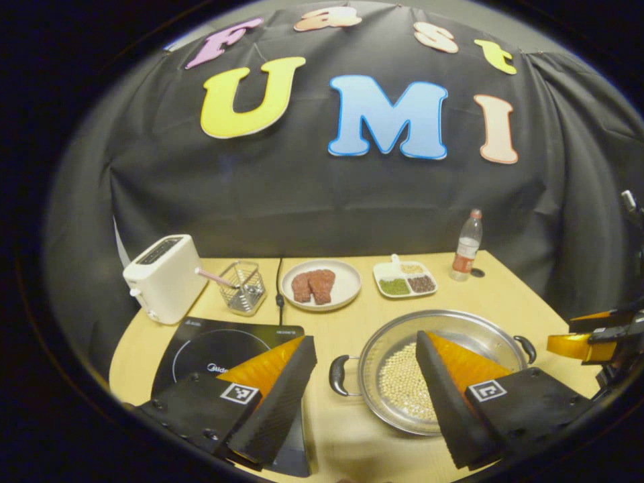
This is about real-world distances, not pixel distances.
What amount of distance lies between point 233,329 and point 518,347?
1.861ft

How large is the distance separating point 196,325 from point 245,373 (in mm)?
415

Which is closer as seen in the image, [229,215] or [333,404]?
[333,404]

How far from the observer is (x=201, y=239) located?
75.6 cm

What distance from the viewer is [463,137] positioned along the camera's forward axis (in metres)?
0.521

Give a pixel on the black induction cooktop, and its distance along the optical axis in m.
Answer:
(227, 345), 0.344 m

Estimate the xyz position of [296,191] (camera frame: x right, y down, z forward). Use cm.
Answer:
(-8.2, -17.6, 65.2)

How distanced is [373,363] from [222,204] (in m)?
0.686

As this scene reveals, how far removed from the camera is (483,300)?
1.442 ft

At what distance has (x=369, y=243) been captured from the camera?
0.718 meters

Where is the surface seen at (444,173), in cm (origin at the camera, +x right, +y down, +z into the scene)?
(38.7, -25.8, 58.1)

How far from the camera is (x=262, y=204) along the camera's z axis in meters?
0.676

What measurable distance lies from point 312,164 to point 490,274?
2.310 feet

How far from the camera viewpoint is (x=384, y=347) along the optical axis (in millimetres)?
334

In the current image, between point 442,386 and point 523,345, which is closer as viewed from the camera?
point 442,386

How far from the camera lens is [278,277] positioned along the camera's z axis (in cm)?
65.6

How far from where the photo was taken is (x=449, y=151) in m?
0.548

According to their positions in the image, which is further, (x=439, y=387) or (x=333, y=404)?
(x=333, y=404)
